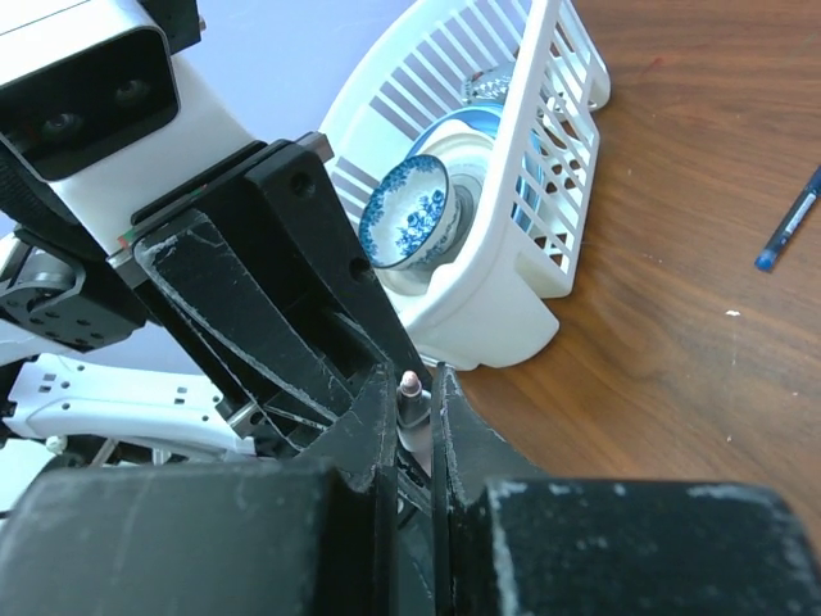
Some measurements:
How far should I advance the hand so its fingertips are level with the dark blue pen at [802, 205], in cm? 19.2 centimeters
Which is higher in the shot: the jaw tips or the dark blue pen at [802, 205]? the dark blue pen at [802, 205]
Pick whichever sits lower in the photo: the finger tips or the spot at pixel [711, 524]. the spot at pixel [711, 524]
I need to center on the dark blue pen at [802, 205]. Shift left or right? right
